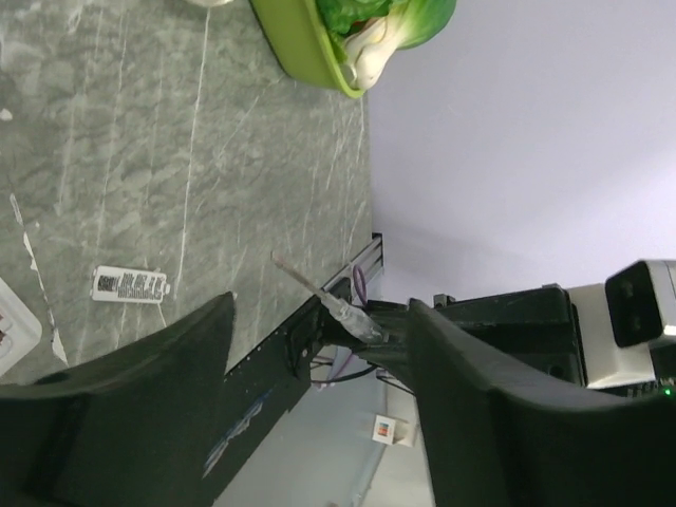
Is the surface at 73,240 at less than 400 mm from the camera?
yes
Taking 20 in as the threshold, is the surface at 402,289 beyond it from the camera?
yes
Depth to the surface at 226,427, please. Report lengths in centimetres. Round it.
about 42 cm
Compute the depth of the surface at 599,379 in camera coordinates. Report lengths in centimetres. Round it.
about 23 cm
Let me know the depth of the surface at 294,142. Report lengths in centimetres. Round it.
about 51 cm
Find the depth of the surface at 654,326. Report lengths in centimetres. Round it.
about 20 cm
